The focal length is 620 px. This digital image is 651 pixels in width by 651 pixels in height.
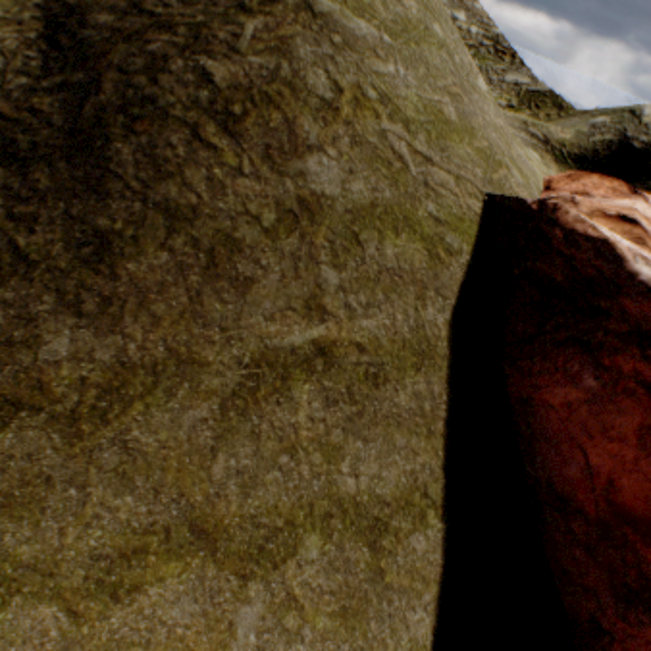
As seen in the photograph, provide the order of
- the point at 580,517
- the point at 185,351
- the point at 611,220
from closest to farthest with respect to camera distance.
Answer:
the point at 185,351 → the point at 580,517 → the point at 611,220

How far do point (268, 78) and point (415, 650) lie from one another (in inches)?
576

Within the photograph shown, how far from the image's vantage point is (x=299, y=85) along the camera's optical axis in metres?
17.1

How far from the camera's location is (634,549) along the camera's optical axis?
14207 millimetres

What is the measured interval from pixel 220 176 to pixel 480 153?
864 cm

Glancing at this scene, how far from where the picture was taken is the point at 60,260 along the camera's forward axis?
1430 centimetres

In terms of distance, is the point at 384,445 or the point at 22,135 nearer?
the point at 384,445

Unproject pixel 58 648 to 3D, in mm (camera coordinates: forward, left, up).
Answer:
(10820, 4491, -5538)

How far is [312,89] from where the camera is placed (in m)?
17.1

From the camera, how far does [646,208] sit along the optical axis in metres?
19.6

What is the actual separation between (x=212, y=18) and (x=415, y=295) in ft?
31.5

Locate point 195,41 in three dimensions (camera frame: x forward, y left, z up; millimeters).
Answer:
(17381, 3337, 7545)

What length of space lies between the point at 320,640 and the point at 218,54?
1469cm

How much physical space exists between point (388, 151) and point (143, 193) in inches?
263

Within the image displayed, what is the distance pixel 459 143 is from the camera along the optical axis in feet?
62.4

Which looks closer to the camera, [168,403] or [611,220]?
[168,403]

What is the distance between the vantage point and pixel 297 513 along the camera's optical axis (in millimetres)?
13276

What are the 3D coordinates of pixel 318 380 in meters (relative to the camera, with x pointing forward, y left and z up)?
(14.53, 0.08, -1.31)

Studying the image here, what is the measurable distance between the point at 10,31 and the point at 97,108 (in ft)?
16.7

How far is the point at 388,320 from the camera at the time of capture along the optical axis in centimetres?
1574

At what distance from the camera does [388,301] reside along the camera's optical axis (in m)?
15.9

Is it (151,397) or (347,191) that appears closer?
(151,397)

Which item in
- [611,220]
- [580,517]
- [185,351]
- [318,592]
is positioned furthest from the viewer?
[611,220]
